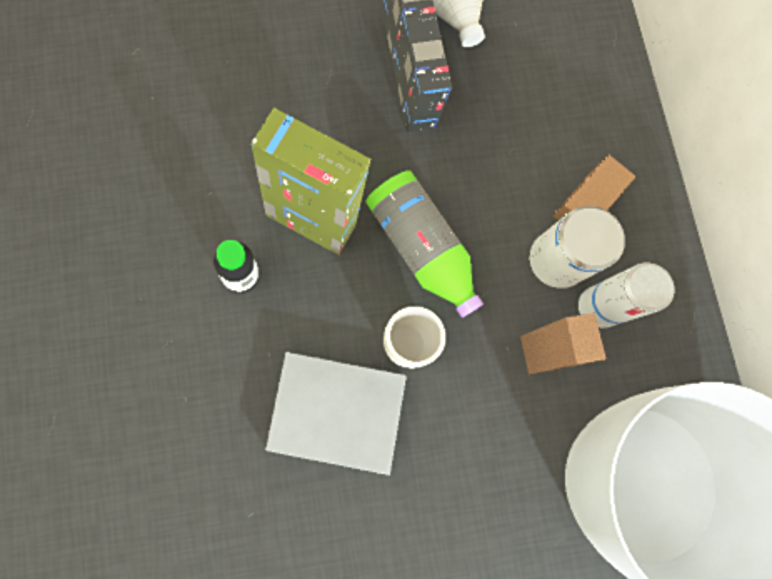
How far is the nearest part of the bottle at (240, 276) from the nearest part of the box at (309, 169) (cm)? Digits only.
6
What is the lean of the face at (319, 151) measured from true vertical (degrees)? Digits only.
90
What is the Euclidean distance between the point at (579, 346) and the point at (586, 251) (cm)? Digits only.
12
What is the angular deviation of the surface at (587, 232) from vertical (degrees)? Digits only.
90
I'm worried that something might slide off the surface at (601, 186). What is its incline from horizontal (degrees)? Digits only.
0
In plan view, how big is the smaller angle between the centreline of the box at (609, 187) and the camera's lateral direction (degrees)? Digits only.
49
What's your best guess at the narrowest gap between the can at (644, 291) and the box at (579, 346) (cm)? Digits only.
5
